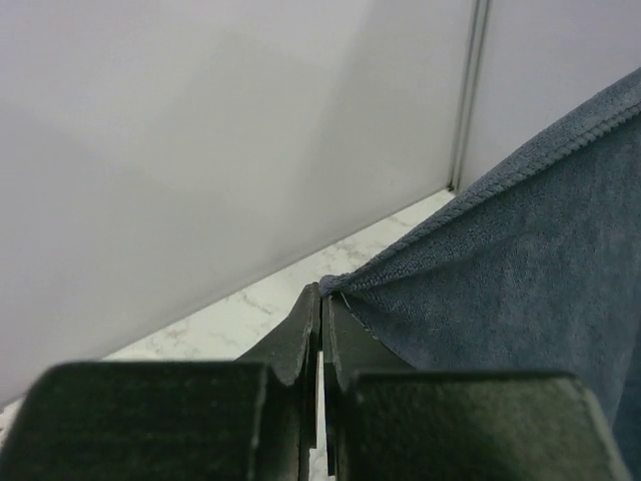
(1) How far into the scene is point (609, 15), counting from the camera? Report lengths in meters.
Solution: approximately 0.657 m
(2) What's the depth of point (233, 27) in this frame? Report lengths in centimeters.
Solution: approximately 60.7 cm
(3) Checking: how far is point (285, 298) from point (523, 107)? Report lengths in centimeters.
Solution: approximately 67.0 cm
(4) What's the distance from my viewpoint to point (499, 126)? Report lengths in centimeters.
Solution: approximately 93.3 cm
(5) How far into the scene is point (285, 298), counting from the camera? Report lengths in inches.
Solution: approximately 33.8 in
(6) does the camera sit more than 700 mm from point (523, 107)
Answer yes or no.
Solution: yes
